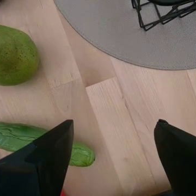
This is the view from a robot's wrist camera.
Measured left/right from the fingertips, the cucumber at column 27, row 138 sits 9 cm to the left.
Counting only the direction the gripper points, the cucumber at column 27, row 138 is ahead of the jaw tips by 9 cm.
